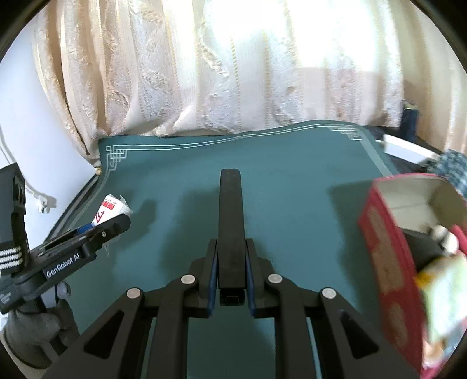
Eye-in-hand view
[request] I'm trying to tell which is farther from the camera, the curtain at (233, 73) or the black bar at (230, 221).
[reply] curtain
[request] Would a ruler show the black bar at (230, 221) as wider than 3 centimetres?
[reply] No.
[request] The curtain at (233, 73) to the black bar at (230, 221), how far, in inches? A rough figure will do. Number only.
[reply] 13
